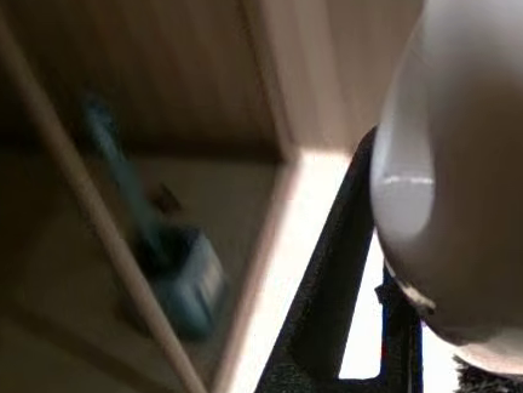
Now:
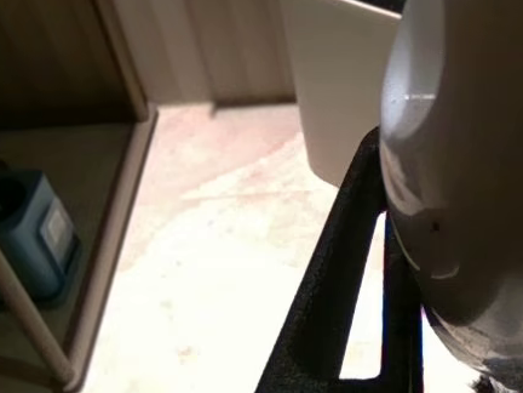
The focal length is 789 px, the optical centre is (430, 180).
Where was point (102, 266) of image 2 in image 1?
[244, 307]
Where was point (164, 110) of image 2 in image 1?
[307, 155]
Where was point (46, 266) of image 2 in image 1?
[200, 313]
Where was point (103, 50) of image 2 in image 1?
[260, 103]
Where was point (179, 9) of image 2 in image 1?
[330, 76]
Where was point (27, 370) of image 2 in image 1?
out of view
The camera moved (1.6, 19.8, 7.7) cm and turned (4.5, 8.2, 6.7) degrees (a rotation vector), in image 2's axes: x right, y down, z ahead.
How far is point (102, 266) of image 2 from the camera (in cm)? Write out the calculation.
In image 1: (244, 307)
Lens distortion: small
With the camera's turn undone = (244, 307) rotated by (-4.5, -8.2, -6.7) degrees = (137, 408)
Parallax in y = 408 - 266 = 142 px
Pixels from centre = 408 - 180 = 228 px
Depth = (focal length × move down - pixels from centre × move ahead) / parallax = (789 × 19.8 - 228 × 7.7) / 142 = (15622.2 - 1755.6) / 142 = 13866.6 / 142 = 97.7 cm
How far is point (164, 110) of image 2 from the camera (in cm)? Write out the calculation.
In image 1: (307, 155)
Lens distortion: small
With the camera's turn undone = (307, 155) rotated by (-4.5, -8.2, -6.7) degrees = (189, 239)
Parallax in y = 239 - 110 = 129 px
Pixels from centre = 239 - 180 = 59 px
Depth = (focal length × move down - pixels from centre × move ahead) / parallax = (789 × 19.8 - 59 × 7.7) / 129 = (15622.2 - 454.3) / 129 = 15167.9 / 129 = 117.6 cm
